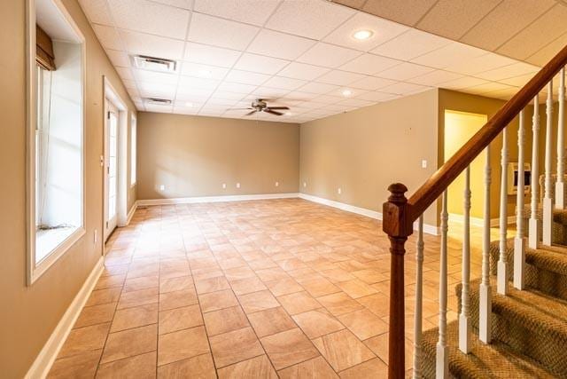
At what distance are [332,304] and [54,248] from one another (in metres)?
2.10

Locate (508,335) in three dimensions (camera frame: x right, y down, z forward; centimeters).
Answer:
(102, 67, 127)

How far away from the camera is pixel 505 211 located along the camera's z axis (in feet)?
4.19

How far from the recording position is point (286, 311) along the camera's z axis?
2270 mm

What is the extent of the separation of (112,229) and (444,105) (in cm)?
591

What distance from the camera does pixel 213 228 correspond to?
199 inches

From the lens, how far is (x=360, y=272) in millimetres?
3070

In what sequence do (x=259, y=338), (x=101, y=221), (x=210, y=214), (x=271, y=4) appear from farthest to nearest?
(x=210, y=214) → (x=101, y=221) → (x=271, y=4) → (x=259, y=338)

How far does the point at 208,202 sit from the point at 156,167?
1664 mm

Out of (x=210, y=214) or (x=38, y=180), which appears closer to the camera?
(x=38, y=180)

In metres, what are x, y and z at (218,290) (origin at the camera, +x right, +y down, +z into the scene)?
(-0.62, 0.96, 2.65)

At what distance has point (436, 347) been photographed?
120cm

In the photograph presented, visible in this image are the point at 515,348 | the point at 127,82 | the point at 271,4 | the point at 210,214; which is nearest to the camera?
the point at 515,348

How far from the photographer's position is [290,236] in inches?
179

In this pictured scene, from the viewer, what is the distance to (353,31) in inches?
106

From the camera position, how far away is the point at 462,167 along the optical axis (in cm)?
114

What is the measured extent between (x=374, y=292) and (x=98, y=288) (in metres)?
2.62

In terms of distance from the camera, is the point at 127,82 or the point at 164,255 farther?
the point at 127,82

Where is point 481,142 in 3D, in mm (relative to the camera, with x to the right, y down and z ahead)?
(843, -200, 1188)

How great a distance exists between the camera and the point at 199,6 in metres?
2.32

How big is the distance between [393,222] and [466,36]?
277 centimetres

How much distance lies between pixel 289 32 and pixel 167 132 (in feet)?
18.8

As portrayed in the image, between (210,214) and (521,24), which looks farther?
(210,214)
